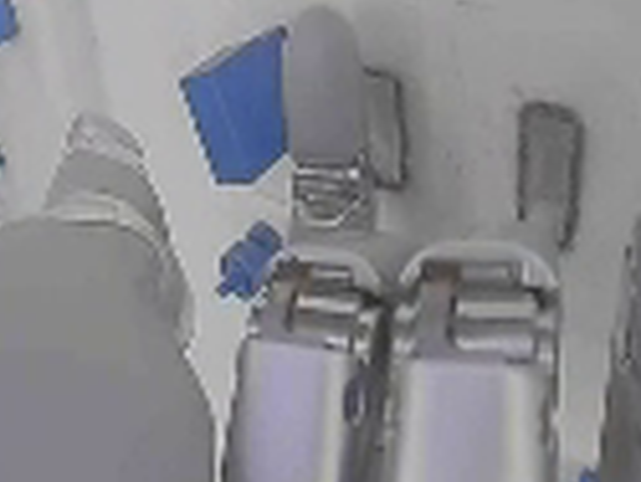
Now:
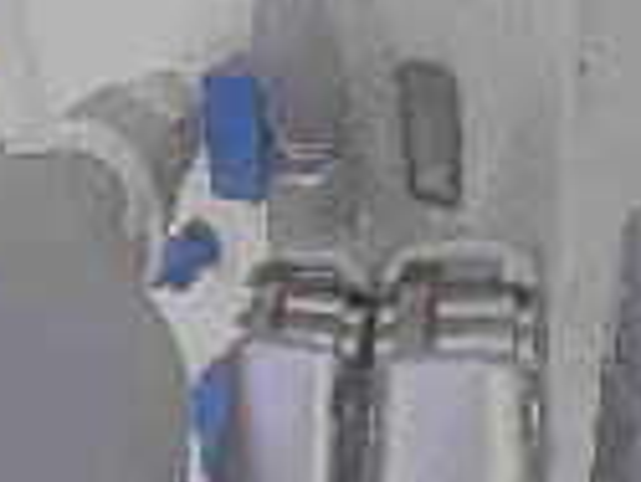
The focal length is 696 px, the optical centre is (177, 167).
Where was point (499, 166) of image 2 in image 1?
[619, 215]
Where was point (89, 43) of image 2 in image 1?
[162, 36]
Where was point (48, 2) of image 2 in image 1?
out of view
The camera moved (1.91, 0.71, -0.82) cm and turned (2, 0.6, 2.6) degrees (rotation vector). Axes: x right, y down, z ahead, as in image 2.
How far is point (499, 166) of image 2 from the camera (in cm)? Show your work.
Same point in image 1: (619, 215)
Lens distortion: too large to triangulate
Depth by eye ≈ 11.5 cm
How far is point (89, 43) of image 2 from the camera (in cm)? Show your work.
Same point in image 1: (162, 36)
Lens distortion: too large to triangulate
Depth by eye ≈ 21.1 cm
